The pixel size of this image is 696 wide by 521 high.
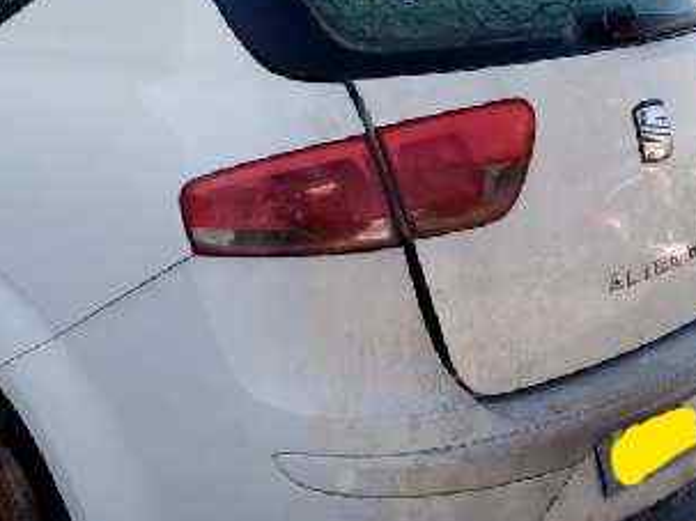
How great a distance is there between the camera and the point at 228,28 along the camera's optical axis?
2017 millimetres

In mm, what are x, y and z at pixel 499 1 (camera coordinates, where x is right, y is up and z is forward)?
(258, 446, 2264)

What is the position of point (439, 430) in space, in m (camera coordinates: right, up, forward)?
(0.14, -0.26, 2.03)

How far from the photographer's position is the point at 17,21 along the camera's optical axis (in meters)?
2.25

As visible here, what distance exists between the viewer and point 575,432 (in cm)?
216

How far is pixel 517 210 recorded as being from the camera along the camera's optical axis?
210 cm

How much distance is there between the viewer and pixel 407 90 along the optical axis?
2.02 m

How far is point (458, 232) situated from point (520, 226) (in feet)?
0.41

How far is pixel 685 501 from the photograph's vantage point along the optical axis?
11.0 ft

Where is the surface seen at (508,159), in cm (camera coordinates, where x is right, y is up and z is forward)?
(25, 16, 208)

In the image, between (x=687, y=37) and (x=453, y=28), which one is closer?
(x=453, y=28)

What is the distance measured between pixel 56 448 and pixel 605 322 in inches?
37.7

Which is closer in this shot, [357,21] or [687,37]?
[357,21]

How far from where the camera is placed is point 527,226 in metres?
2.11

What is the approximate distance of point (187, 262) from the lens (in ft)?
6.50

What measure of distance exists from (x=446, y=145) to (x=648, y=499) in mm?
774

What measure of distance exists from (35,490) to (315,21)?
3.51 feet

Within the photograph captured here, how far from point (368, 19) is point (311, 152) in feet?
0.91

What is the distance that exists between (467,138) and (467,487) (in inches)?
21.0

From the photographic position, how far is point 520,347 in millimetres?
2142

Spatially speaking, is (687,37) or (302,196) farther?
(687,37)
